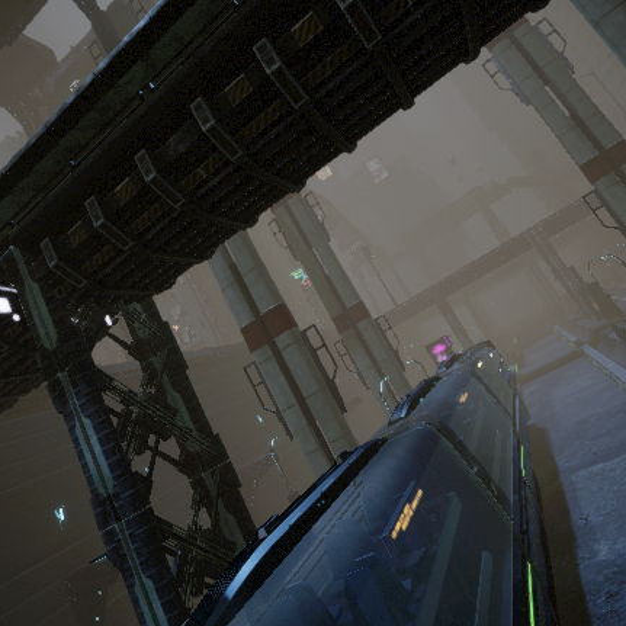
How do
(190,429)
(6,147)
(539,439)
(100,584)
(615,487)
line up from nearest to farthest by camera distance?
(190,429)
(615,487)
(100,584)
(539,439)
(6,147)

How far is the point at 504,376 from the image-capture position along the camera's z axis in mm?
25276

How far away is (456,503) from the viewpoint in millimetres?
9012

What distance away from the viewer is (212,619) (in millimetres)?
4491

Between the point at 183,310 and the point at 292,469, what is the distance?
90.5 ft

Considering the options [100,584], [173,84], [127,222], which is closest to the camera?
[173,84]

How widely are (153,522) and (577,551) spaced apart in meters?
12.7

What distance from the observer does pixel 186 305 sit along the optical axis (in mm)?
56544

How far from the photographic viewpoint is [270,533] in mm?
5811

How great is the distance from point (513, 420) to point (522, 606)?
11.7m

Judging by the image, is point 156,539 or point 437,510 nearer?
point 156,539

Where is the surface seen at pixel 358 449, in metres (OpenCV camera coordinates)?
(0.82, 2.51, 8.92)

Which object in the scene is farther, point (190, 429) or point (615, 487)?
point (615, 487)

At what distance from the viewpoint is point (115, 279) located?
9.05m

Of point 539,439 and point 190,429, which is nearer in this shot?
point 190,429

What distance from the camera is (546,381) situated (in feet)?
130

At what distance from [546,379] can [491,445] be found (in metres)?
26.8

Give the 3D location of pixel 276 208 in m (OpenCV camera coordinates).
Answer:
(-2.40, -6.85, 29.63)

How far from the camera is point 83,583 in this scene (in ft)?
62.3

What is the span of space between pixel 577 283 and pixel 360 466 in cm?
5228

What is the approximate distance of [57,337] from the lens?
29.8ft

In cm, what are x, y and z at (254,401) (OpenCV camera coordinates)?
(-467, 689, 3730)

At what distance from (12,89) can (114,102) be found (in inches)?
1547
